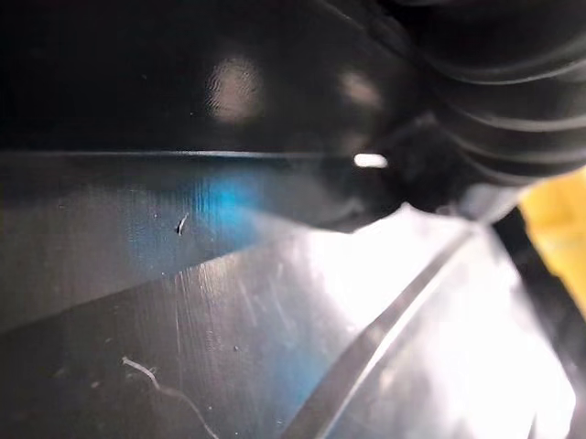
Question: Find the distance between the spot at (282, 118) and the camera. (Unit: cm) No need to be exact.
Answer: 7 cm

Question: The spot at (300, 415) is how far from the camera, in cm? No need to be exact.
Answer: 8 cm

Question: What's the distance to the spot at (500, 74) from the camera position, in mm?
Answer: 63 mm

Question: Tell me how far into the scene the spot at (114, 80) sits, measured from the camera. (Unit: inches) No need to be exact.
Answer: 2 in

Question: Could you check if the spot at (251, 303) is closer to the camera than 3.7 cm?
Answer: No

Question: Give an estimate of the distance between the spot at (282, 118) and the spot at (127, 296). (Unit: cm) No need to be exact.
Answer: 6 cm

